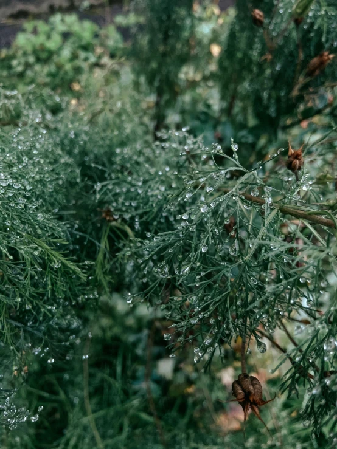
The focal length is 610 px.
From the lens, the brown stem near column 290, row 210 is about 268 mm away.
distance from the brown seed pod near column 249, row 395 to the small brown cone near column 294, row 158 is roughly 110 mm
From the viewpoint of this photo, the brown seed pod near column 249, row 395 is 260 mm away.
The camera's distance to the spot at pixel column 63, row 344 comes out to 324 mm.
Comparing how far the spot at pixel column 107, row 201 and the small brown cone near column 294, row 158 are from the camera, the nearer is the small brown cone near column 294, row 158.
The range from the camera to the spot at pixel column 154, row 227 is 326 mm.
